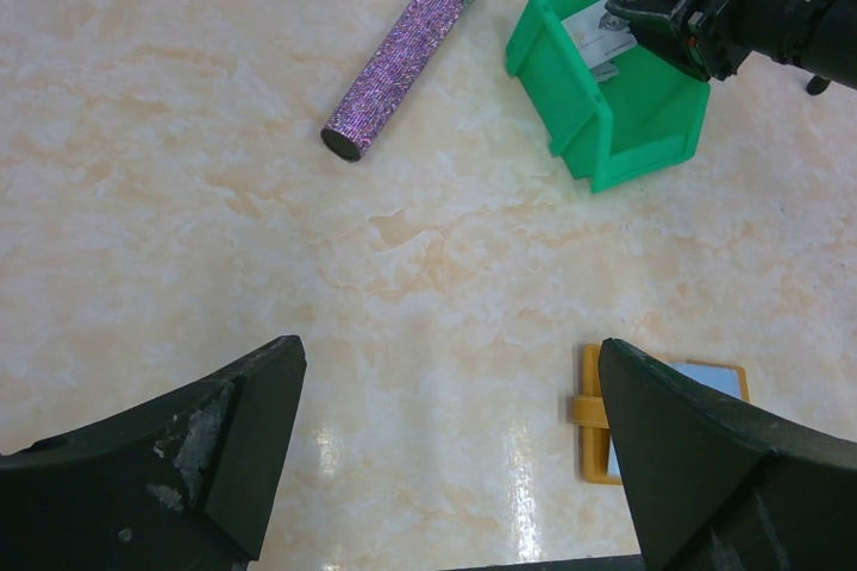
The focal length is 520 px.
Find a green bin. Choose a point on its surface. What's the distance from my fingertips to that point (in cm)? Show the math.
Where the fingertips would meet: at (447, 352), depth ≈ 14.9 cm
Green bin: at (601, 127), depth ≈ 40.1 cm
Ahead = object depth − fingertip depth = 40.1 − 14.9 = 25.2 cm
Right of the fingertips ≈ 12.0 cm
Down from the fingertips ≈ -14.3 cm
Total distance = √(ahead² + right² + down²) = √(25.2² + 12.0² + (-14.3)²) = 31.4 cm
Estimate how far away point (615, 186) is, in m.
0.475
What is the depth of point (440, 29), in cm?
43.3
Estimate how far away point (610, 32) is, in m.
0.453
